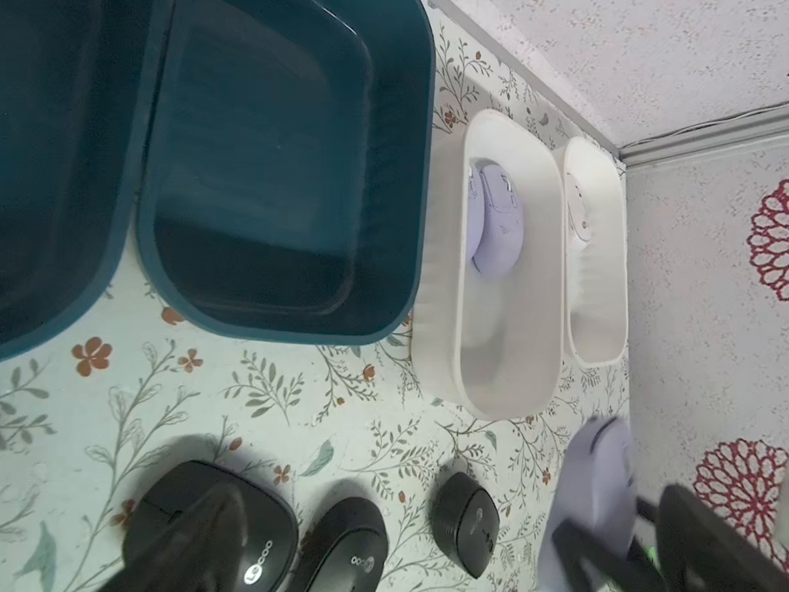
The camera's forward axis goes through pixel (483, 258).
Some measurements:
In the camera frame (x right, y down, z forward), what are the coordinates of the black mice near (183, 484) if the origin is placed at the point where the gripper's fingertips meet? Use inches.
-5.7, 2.4, 5.4

Find x, y, z, in inches, such that the black mouse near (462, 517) is at the fingertip point plus (x, y, z) along the camera axes x right, y down, z forward.
0.2, 6.0, 10.8

